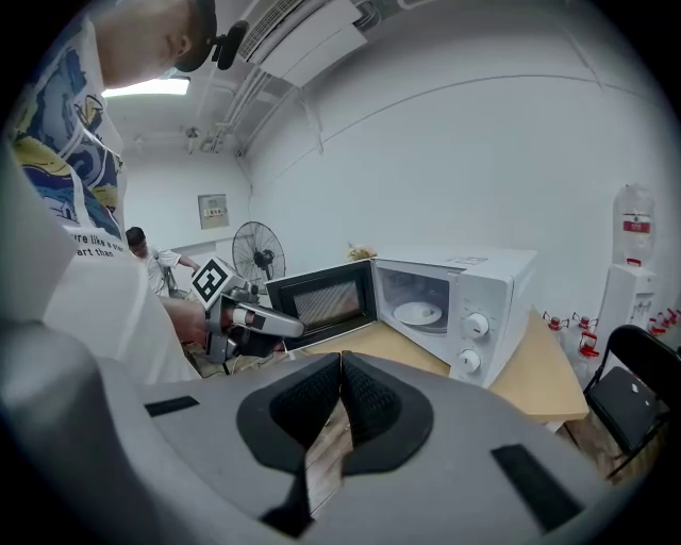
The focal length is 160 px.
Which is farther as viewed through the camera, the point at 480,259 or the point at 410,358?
the point at 410,358

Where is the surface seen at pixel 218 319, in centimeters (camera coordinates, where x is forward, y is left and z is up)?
(18.4, 16.7, -6.6)

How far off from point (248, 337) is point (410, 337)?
42.0 cm

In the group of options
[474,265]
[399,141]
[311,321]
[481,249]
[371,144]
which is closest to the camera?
[474,265]

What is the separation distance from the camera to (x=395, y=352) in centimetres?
42.1

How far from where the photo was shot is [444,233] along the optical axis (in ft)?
3.20

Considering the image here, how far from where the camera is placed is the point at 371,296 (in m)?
0.56

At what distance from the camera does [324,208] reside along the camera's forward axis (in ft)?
5.14

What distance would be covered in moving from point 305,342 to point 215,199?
9.204 ft

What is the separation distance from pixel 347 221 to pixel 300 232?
701mm

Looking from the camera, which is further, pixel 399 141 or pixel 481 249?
pixel 399 141

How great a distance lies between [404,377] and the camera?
0.234ft

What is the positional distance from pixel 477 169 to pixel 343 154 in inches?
42.78

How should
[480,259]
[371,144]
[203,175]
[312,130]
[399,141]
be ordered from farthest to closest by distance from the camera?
[203,175] → [312,130] → [371,144] → [399,141] → [480,259]

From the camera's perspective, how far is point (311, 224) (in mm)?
1732

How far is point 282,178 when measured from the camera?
1.86 meters

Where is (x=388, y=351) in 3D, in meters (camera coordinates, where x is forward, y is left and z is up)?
(0.430, -0.138, -0.235)

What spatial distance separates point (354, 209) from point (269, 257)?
98.5 cm

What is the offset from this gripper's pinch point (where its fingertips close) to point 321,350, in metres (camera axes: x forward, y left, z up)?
(0.383, 0.056, -0.206)

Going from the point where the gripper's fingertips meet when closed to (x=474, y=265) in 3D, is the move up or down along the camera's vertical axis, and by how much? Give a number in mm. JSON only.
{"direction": "up", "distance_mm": 63}

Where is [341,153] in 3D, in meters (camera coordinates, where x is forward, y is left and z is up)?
(1.291, 0.003, 1.082)

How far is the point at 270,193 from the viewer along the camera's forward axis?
2081mm

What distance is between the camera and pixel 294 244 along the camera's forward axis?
2.01 meters

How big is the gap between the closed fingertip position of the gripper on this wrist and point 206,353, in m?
0.23

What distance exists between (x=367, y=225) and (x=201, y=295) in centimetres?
128.3

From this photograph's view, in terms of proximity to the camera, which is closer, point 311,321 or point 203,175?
point 311,321

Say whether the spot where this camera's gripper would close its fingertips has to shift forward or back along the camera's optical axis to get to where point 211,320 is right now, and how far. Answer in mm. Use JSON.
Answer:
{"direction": "forward", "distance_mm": 76}
